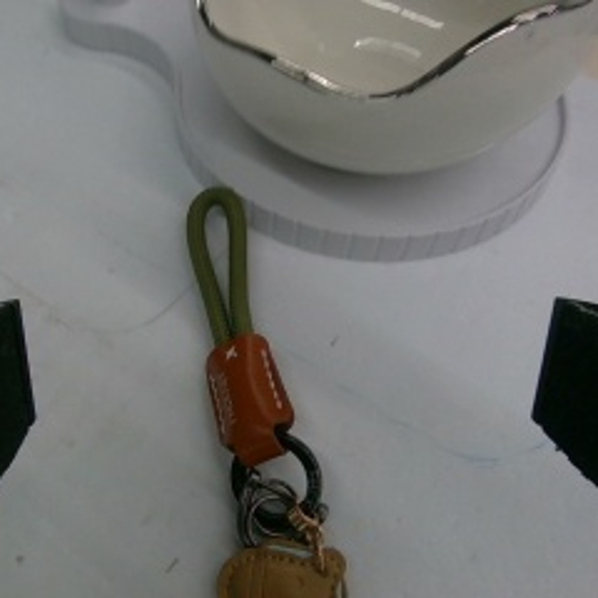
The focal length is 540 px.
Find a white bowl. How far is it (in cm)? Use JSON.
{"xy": [365, 78], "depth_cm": 23.5}
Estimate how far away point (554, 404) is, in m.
0.089
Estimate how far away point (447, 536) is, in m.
0.156
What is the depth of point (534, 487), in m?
0.162
